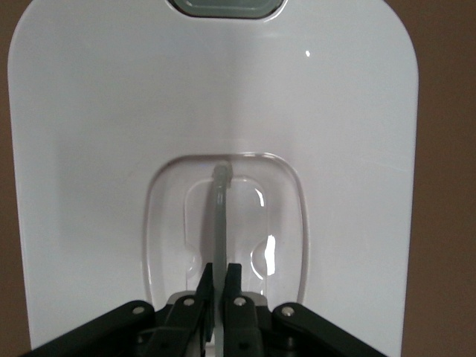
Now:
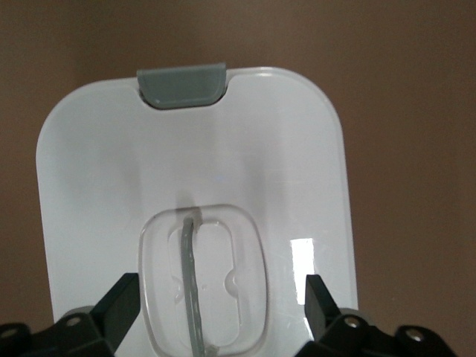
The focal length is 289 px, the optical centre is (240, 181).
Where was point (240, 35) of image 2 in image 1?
out of view
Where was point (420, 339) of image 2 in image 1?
on the gripper
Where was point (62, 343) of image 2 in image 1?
on the gripper
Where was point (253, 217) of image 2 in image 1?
[296, 178]
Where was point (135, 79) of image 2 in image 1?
out of view
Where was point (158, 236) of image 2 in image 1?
[176, 189]
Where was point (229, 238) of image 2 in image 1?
[263, 201]
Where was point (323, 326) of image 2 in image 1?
on the gripper
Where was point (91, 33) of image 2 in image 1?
out of view
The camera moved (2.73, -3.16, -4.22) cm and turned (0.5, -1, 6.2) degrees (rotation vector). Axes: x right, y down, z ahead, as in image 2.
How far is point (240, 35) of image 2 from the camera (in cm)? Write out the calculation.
In image 1: out of view, so can't triangulate
Depth by eye ≈ 37.3 cm
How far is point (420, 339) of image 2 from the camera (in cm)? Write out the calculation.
In image 1: it moves with the camera, so can't triangulate
Depth by eye ≈ 9.3 cm
